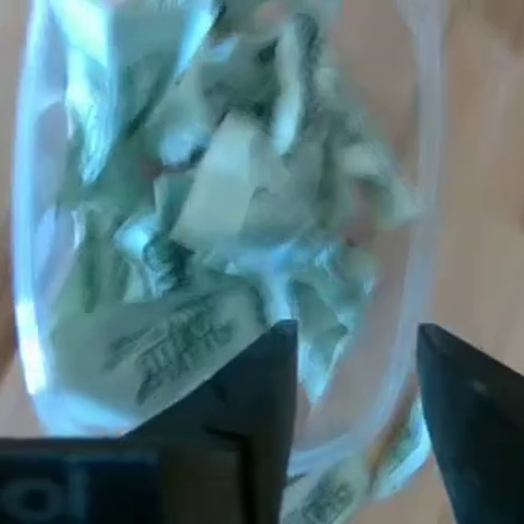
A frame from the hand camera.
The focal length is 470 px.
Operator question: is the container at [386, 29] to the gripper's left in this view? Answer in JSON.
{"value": false}
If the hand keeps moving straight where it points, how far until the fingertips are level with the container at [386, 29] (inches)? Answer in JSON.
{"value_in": 3.7}
